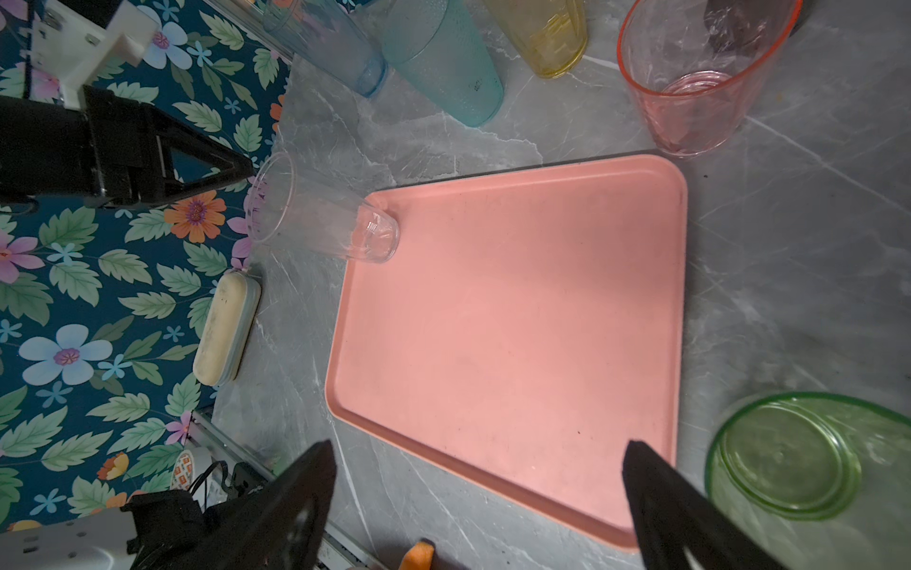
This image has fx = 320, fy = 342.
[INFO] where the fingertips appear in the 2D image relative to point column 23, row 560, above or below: above
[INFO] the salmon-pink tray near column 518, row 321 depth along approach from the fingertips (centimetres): 19
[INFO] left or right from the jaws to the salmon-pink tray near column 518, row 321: right
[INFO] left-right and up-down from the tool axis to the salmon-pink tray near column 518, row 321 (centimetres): 4 to the right and 8 down
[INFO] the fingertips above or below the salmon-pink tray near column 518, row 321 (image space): below
